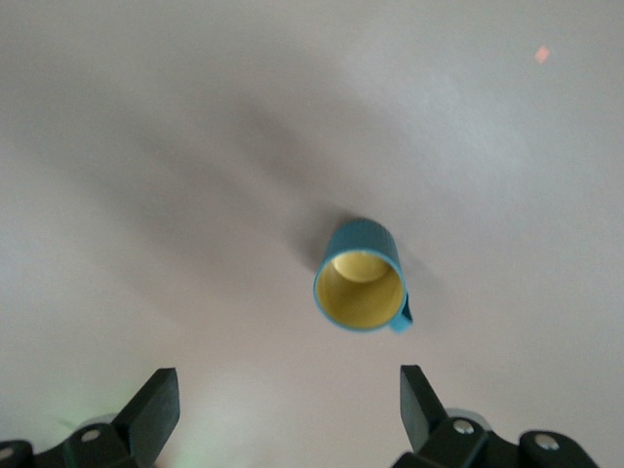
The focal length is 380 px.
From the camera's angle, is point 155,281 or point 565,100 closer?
point 565,100

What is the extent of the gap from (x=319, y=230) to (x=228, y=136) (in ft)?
0.45

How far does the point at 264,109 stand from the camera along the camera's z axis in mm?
374

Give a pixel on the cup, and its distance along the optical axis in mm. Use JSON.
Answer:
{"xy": [360, 290], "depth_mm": 399}

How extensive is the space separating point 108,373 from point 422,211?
483 millimetres

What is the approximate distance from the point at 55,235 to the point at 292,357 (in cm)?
33.2

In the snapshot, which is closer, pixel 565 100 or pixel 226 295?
pixel 565 100

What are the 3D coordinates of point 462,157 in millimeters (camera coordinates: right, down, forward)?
(142, -75, 361)

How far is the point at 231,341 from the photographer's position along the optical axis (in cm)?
47.9

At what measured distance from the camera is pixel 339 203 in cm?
39.6

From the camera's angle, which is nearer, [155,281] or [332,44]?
[332,44]

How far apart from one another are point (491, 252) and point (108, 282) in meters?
0.46

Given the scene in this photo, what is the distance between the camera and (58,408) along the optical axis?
1.879 ft

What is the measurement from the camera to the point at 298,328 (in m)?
0.46

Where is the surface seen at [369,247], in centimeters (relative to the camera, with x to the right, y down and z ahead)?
(4.8, 1.0, 33.3)

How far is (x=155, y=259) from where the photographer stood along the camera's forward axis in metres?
0.45

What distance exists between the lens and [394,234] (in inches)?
15.71

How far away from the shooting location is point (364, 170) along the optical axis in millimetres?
380
